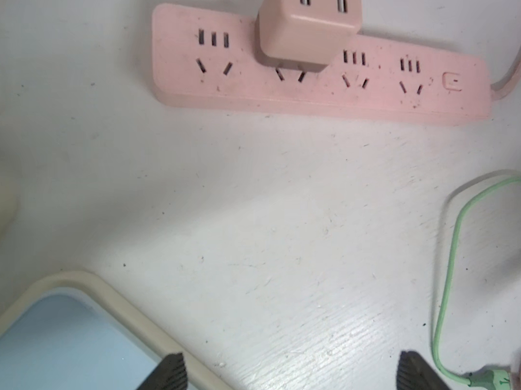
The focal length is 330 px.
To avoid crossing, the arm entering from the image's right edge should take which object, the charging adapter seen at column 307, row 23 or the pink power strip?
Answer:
the pink power strip
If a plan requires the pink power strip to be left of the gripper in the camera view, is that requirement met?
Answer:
no
